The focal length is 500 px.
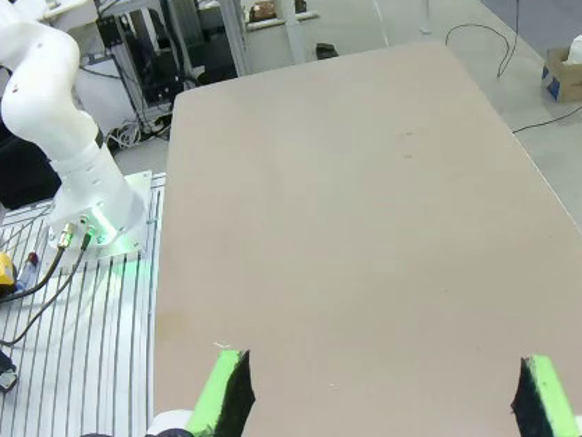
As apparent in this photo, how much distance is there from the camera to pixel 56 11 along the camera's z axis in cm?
204.6

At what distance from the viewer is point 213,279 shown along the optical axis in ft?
2.285

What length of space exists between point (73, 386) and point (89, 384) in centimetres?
3.4

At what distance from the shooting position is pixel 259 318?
0.637 m

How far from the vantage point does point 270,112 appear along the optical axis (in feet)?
3.120

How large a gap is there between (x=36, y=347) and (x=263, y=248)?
0.502 metres

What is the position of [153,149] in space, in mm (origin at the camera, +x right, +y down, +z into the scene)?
(-707, -347, 2498)

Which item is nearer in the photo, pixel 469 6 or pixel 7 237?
pixel 7 237

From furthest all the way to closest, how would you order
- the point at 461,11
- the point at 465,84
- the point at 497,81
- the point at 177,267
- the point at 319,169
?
the point at 461,11, the point at 497,81, the point at 465,84, the point at 319,169, the point at 177,267

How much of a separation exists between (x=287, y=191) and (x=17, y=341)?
1.964 feet

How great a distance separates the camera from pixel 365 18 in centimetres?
315.5

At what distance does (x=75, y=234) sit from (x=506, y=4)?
325.4 centimetres

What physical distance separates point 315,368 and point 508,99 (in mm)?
2181

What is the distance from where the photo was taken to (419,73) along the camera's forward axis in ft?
3.136

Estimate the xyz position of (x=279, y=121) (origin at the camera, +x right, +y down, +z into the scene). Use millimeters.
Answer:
(-24, -179, 922)

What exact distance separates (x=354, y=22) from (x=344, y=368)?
2.984 meters

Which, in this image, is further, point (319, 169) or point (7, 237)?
point (7, 237)

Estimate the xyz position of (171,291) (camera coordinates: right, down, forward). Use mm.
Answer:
(-170, 103, 695)

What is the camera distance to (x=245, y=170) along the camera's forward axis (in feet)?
2.768

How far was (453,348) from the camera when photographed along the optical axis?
0.552 meters

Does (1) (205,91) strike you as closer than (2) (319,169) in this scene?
No

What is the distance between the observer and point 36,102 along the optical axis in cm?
72.0

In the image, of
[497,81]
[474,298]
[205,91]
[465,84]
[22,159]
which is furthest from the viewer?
[497,81]
